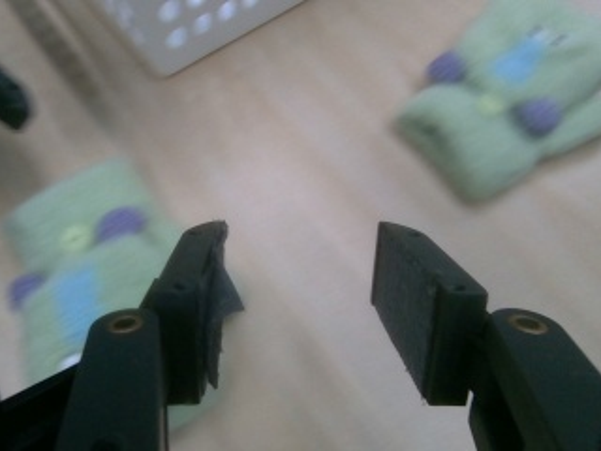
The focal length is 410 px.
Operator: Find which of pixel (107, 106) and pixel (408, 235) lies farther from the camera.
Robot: Pixel (107, 106).
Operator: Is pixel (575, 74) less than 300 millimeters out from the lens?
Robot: Yes.
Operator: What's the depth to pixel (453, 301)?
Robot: 72 millimeters.
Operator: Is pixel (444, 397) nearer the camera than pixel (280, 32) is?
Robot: Yes.
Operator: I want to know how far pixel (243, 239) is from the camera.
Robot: 177 millimeters.
